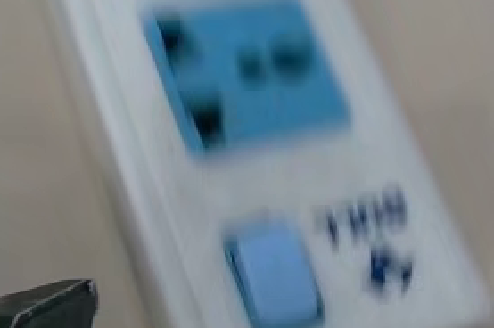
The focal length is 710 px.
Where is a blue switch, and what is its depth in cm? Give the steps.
Location: (273, 278)
Endpoints: (240, 289), (310, 264)
Apparent span = √((310 − 240)² + (289 − 264)²) = 74 px
Actual span ≈ 1.5 cm
Distance from the camera = focal length × actual span / apparent span = 710 × 1.5 / 74 = 14.4 cm
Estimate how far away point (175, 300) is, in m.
0.135
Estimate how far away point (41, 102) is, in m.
0.171
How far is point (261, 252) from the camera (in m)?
0.140
